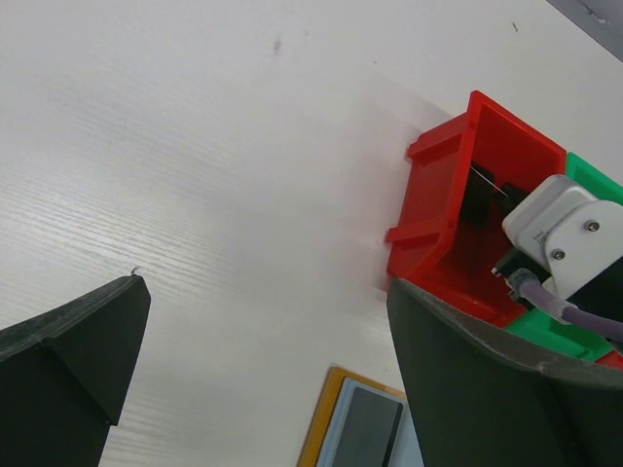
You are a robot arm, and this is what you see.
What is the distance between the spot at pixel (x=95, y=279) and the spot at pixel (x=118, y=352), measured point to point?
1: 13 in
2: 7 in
2: 7 in
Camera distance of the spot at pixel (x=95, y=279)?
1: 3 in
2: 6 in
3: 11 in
3: 11 in
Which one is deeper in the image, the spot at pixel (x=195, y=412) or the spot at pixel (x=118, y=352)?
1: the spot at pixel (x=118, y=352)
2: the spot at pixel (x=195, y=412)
2: the spot at pixel (x=195, y=412)
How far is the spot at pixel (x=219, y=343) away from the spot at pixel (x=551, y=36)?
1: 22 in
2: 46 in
1: 22 in
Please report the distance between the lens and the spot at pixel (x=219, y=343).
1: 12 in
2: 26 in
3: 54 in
1: 12 in
